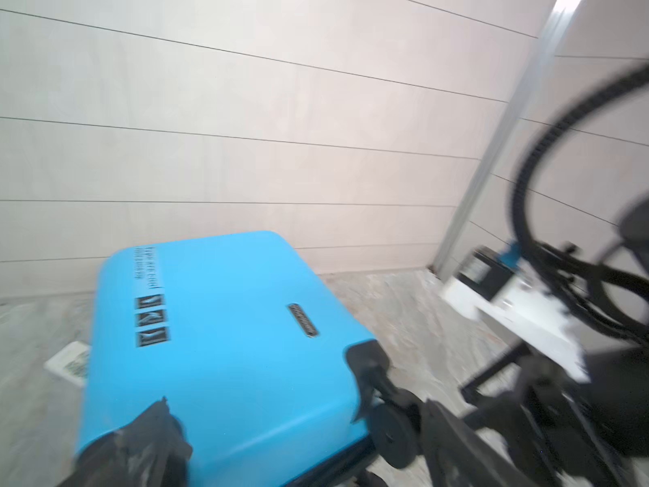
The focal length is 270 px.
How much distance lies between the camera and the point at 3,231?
44.3 centimetres

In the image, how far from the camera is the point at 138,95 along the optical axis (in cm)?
44.6

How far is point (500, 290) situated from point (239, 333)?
9.23 inches

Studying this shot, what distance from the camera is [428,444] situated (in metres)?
0.10

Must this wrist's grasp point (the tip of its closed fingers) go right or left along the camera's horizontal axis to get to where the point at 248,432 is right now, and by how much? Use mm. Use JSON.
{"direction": "left", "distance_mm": 50}

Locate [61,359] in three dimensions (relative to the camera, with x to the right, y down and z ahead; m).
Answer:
(-0.439, 0.180, 0.402)

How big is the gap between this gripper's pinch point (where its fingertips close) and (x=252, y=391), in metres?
0.17

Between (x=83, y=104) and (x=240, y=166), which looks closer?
(x=83, y=104)

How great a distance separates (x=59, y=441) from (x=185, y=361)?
293 millimetres

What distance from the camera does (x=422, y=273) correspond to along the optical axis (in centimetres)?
87.2

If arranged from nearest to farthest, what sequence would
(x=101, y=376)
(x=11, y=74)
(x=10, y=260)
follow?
1. (x=101, y=376)
2. (x=11, y=74)
3. (x=10, y=260)

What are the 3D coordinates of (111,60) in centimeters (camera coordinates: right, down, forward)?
(-33.9, -27.1, 41.1)

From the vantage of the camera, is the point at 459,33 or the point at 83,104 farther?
the point at 459,33

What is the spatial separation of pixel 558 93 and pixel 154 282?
2.980ft

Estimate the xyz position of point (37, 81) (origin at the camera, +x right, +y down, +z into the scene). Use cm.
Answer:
(-44.0, -23.3, 38.3)

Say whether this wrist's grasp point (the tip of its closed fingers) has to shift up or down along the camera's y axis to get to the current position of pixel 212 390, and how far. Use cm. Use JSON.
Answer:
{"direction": "down", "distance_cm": 6.5}

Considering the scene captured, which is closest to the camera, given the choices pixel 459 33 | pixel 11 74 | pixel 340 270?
pixel 11 74

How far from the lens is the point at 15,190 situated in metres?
0.43

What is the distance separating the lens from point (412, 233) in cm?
87.3

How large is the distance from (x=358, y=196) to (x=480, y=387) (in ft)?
1.85

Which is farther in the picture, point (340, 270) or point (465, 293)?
point (340, 270)

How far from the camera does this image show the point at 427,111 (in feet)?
2.29

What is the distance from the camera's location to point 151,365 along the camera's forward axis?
229mm

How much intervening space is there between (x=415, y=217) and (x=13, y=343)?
0.95 meters

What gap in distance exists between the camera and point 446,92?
69.2 centimetres

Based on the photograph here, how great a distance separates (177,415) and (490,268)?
0.27 meters

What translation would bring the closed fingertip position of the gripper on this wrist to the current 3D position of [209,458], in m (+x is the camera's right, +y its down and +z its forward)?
(-0.074, 0.092, 0.094)
